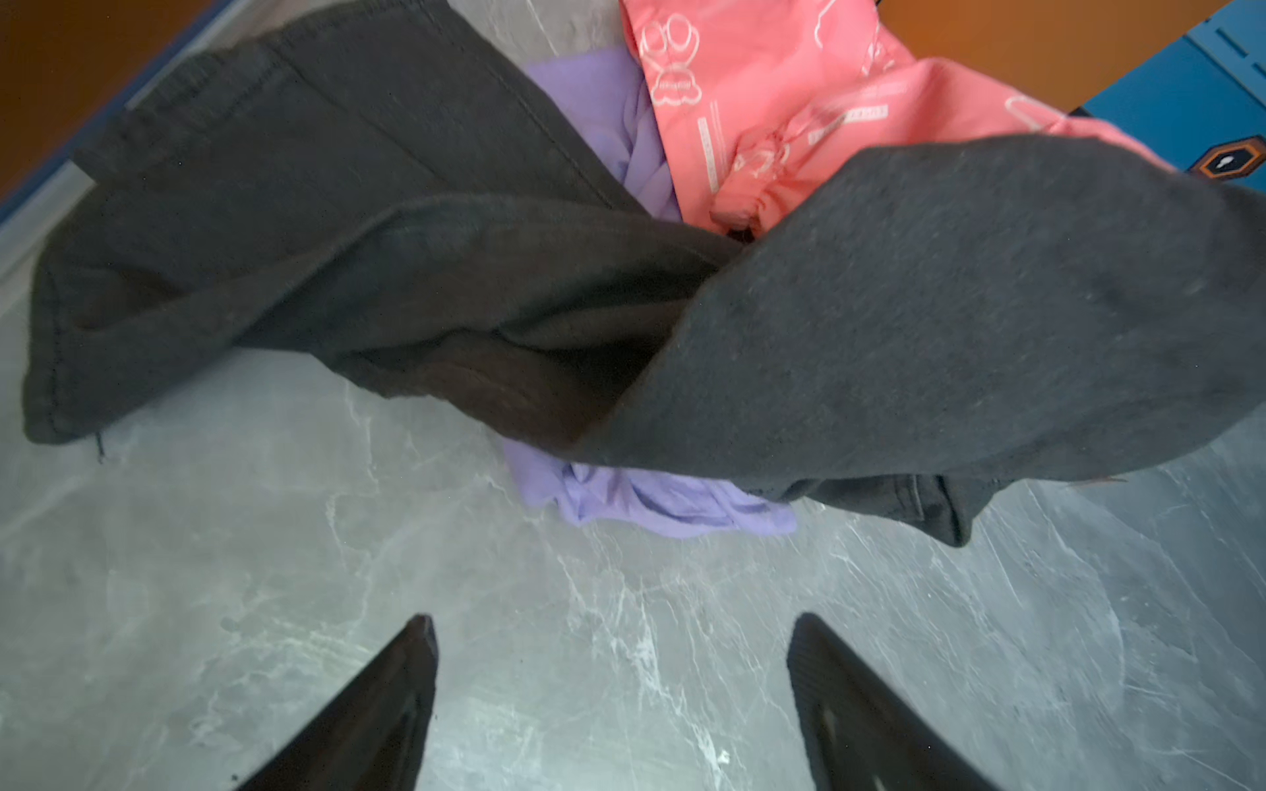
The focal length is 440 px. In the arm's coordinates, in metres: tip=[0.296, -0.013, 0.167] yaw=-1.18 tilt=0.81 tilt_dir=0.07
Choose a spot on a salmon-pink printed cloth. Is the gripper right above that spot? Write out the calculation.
Salmon-pink printed cloth: pixel (773, 89)
Going straight down, the gripper lands at: (522, 578)
Gap right in the image: about 0.129 m
Gap up in the image: about 0.267 m
Image right, in the arm's axes = (cos(yaw), sin(yaw)) = (cos(-1.18), sin(-1.18)) = (0.381, -0.925)
Image up, in the arm's axes = (-sin(yaw), cos(yaw)) = (0.925, 0.381)
Move = gap right * image right + gap up * image up = 0.129 * (0.381, -0.925) + 0.267 * (0.925, 0.381) = (0.296, -0.018) m
Target = tip + move = (0.296, -0.013) + (0.296, -0.018) = (0.592, -0.031) m
Distance to move = sqrt(0.296^2 + (-0.018)^2) = 0.297 m
Lined up (within 0.02 m)? 0.297 >= 0.02, so no
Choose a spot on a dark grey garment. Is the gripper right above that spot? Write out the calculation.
Dark grey garment: pixel (925, 328)
Going straight down, the gripper lands at: (522, 578)
Gap right in the image: about 0.087 m
Gap up in the image: about 0.071 m
Image right, in the arm's axes = (cos(yaw), sin(yaw)) = (cos(-1.18), sin(-1.18)) = (0.381, -0.925)
Image up, in the arm's axes = (-sin(yaw), cos(yaw)) = (0.925, 0.381)
Move = gap right * image right + gap up * image up = 0.087 * (0.381, -0.925) + 0.071 * (0.925, 0.381) = (0.099, -0.053) m
Target = tip + move = (0.296, -0.013) + (0.099, -0.053) = (0.395, -0.066) m
Distance to move = sqrt(0.099^2 + (-0.053)^2) = 0.112 m
Lined up (within 0.02 m)? 0.112 >= 0.02, so no
